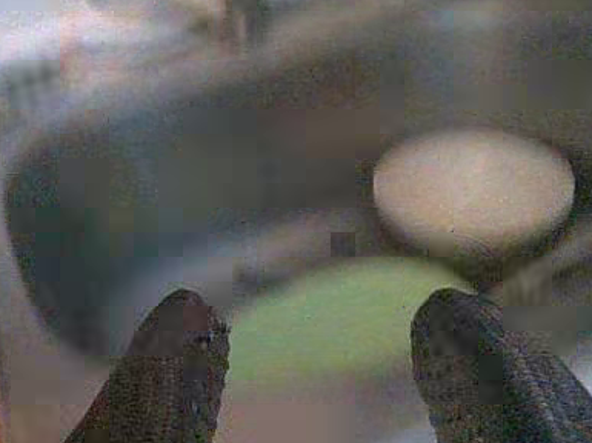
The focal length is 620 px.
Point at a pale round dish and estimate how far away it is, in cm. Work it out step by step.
Pixel: (474, 188)
Edges: (374, 194), (574, 194)
Size in pixels = 574 - 374 = 200 px
Real size ~ 16.7 cm
Depth = focal length * real size / size in pixels = 620 * 16.7 / 200 = 51.8 cm
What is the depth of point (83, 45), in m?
0.520
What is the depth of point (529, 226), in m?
0.505
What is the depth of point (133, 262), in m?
0.509
